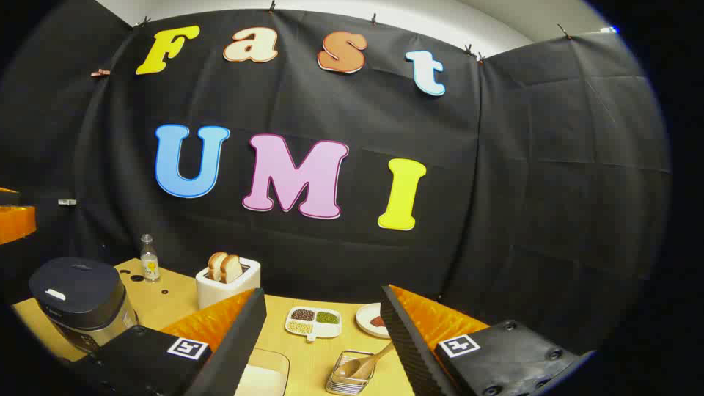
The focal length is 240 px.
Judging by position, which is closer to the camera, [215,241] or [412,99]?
[215,241]

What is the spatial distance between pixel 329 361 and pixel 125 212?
0.913 metres

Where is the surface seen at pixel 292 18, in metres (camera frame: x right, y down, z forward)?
(-0.237, -0.918, 0.745)

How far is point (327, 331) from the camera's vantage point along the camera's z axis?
1.802 feet

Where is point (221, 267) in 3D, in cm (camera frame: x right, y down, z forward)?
(-31.7, 20.1, 49.8)

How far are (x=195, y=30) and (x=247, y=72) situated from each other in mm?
437

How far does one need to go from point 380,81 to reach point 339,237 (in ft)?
2.449

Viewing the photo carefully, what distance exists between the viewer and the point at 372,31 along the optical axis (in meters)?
0.872

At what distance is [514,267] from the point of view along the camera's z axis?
2.464 feet

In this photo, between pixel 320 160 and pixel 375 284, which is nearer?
pixel 320 160

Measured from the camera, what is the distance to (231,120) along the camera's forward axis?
2.411ft

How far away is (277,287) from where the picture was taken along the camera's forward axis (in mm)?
832

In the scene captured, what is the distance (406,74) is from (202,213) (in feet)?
3.579

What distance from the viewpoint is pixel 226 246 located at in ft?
2.518

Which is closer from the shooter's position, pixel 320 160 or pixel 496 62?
pixel 320 160

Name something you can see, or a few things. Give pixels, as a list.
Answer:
- chopstick holder [350, 378]

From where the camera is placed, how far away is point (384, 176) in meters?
0.920

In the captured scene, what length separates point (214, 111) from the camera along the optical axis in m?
0.712
